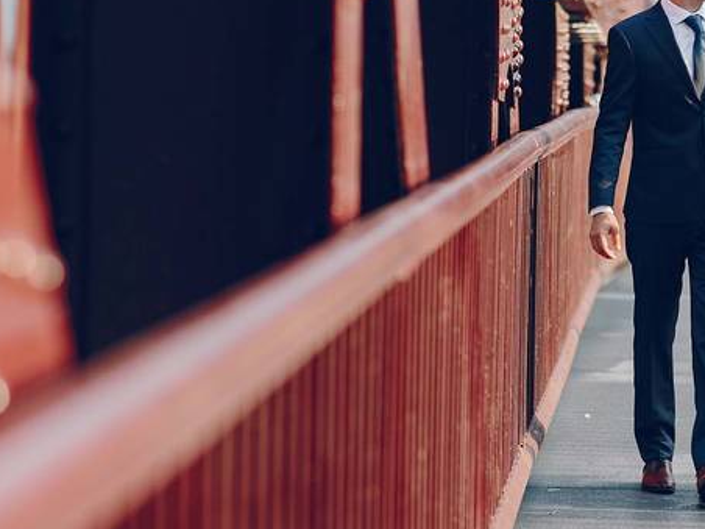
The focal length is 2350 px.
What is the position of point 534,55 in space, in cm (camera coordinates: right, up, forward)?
(110, 127, 1426)

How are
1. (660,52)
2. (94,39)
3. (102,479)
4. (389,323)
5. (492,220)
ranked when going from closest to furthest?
(102,479) < (389,323) < (94,39) < (492,220) < (660,52)

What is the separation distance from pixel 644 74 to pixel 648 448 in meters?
1.25

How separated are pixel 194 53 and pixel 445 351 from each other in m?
0.81

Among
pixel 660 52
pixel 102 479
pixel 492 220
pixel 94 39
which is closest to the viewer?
pixel 102 479

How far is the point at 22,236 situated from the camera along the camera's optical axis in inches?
92.3

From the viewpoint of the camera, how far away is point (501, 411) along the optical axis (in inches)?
260

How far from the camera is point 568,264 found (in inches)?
448

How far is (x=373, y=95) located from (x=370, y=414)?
6.17ft

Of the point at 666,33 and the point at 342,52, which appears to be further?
the point at 666,33

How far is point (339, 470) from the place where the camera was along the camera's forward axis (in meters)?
3.44

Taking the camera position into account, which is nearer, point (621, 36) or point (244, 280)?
point (244, 280)

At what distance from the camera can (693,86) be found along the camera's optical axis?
7712 mm

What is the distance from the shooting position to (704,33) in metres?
7.74

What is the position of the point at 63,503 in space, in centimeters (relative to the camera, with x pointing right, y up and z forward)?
(-20, -16, 161)

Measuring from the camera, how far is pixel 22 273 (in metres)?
2.31

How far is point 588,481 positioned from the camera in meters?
8.18

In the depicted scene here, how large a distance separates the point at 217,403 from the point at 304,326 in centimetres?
55

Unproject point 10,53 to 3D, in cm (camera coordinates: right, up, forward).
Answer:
(-70, 43, 491)

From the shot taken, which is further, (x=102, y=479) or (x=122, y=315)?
(x=122, y=315)

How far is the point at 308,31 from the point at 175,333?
96.7 inches

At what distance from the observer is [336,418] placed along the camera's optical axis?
3383mm

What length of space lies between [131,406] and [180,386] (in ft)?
0.51
